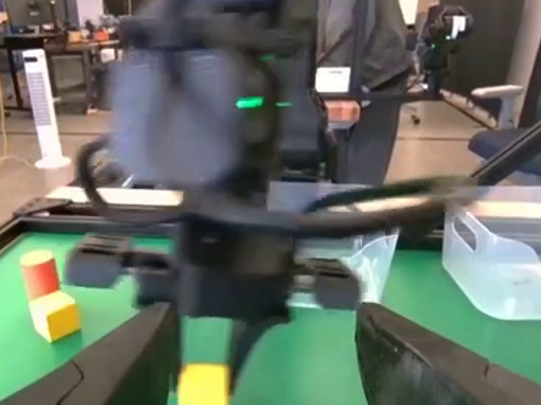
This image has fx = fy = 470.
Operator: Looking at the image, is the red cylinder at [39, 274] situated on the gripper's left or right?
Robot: Left.
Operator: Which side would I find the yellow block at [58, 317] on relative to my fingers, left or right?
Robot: Left.
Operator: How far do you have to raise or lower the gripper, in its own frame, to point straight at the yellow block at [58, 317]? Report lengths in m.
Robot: 0.142 meters down.
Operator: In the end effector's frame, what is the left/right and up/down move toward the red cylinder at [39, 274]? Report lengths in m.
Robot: 0.177 meters left, then 0.111 meters down.
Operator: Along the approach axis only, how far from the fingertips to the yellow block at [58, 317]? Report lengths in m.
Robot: 0.261 meters.
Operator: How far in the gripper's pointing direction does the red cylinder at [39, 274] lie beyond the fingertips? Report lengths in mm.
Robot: 282 millimeters.
